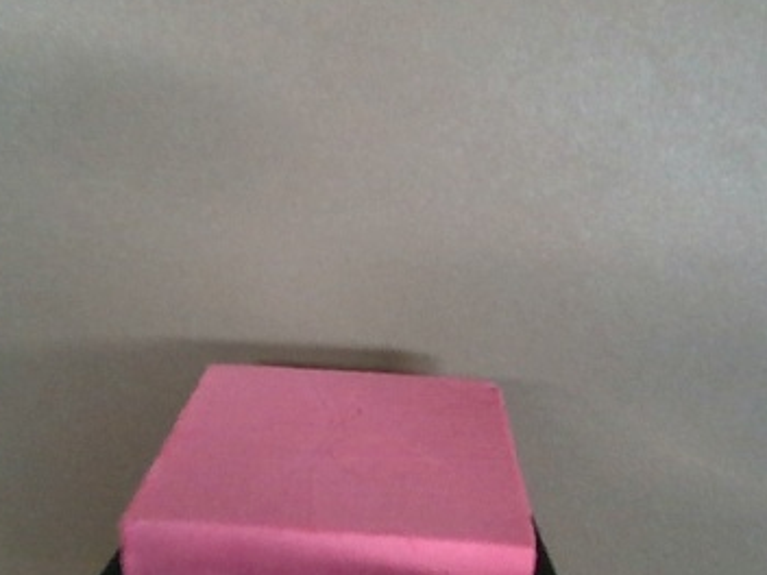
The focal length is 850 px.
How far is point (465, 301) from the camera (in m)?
0.19
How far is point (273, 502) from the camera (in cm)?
12.6
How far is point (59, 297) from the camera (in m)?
0.19
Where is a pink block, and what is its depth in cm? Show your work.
Pixel: (330, 547)
Endpoints: (125, 568), (532, 568)
Apparent size = 532 - 125 = 407 px
Real size ≈ 5.9 cm
Distance = focal length * real size / apparent size = 850 * 5.9 / 407 = 12.3 cm
